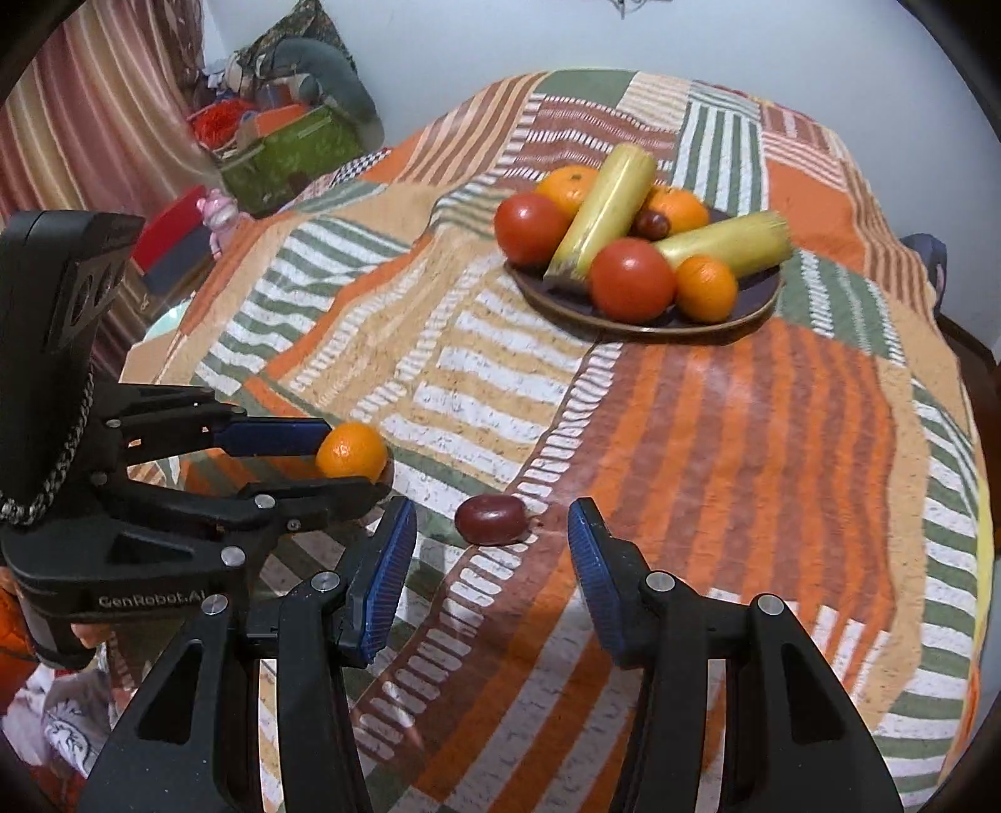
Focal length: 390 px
When the pink toy and the plate are compared by distance to the camera, the closer is the plate.
The depth of the tomato seen at [530, 224] is 212 mm.
Edge to edge, the dark fruit seen at [488, 520] spans 19 mm.
Going straight from the tomato seen at [530, 224] to the plate seen at [759, 289] covers 147 mm.
